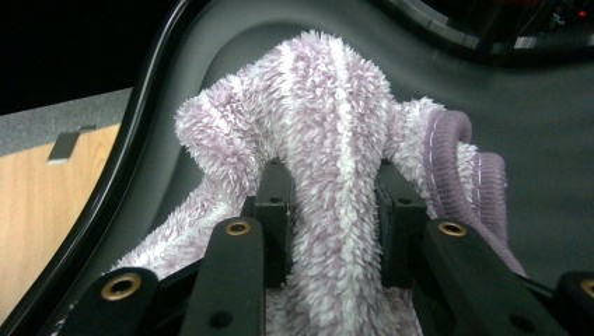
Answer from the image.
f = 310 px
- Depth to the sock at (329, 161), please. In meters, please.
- Approximately 0.089 m
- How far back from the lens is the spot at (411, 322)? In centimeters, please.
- Approximately 8.1 cm
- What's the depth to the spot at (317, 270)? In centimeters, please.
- Approximately 7.8 cm
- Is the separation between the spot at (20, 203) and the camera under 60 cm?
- Yes
